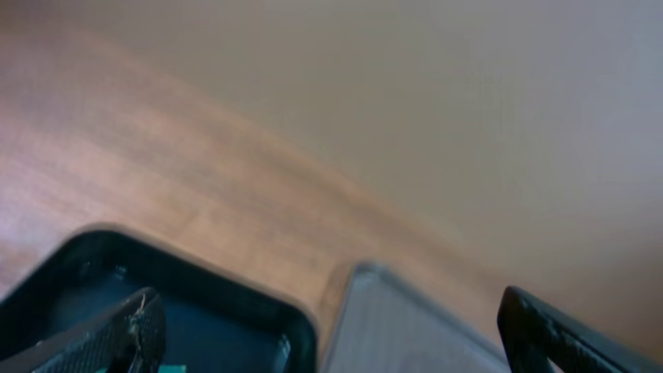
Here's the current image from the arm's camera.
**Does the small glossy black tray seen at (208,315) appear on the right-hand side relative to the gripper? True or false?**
False.

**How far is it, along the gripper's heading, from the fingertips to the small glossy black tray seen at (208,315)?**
About 12.4 centimeters.

